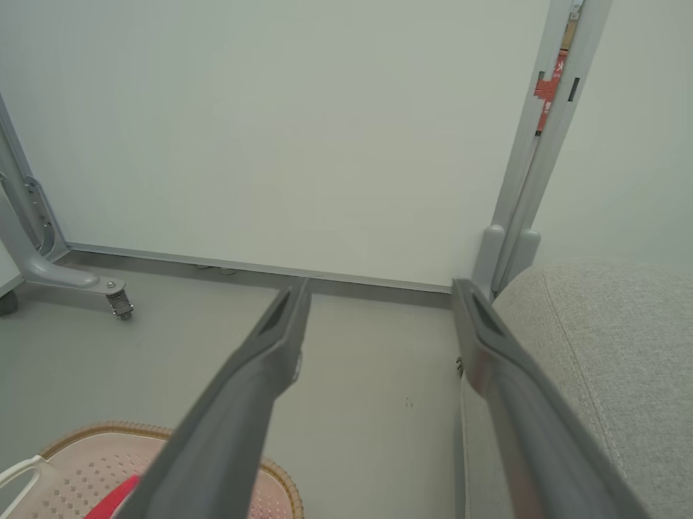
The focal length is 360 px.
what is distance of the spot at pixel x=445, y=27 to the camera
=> 0.509 m or so.
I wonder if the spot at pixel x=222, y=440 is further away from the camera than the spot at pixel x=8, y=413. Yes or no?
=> No.
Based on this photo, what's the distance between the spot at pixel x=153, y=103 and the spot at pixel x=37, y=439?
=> Just about 0.575 m.
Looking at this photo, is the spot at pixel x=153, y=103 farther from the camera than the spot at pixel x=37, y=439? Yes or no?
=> Yes.
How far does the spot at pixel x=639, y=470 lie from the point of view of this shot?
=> Depth: 0.193 m.
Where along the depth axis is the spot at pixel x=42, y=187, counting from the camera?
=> 0.770 m or so.
